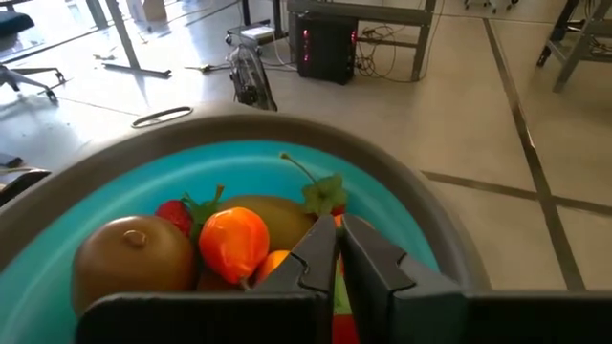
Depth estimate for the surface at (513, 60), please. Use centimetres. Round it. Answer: Approx. 309cm
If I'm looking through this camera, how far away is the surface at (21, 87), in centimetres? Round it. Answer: Approx. 254cm
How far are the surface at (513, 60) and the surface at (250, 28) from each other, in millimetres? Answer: Approx. 2719mm
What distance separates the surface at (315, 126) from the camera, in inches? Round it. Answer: Approx. 7in
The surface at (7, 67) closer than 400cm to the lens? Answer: Yep
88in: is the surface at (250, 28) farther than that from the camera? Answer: Yep
